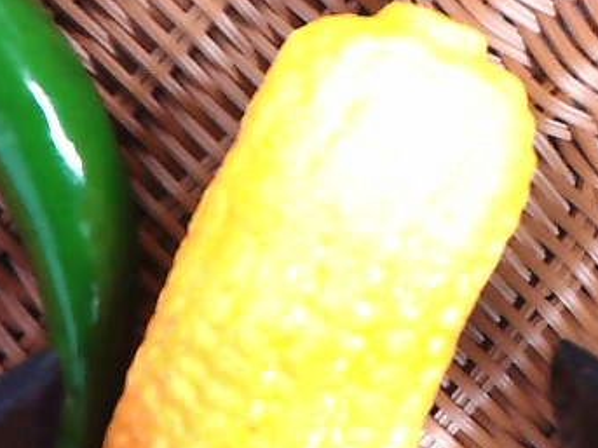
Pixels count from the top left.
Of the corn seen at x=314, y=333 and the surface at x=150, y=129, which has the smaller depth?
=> corn seen at x=314, y=333
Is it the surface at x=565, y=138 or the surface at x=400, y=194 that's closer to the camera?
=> surface at x=400, y=194
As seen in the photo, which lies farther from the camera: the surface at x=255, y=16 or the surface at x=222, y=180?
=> surface at x=255, y=16
